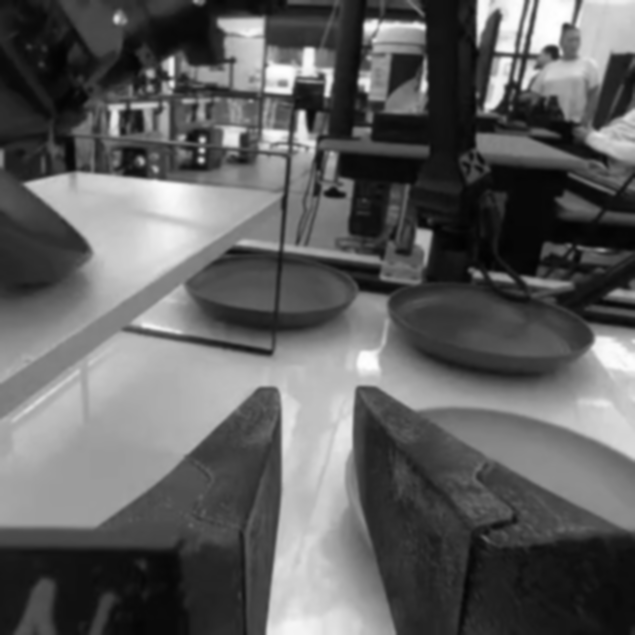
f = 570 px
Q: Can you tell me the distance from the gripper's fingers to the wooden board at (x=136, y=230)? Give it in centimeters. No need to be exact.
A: 26 cm.
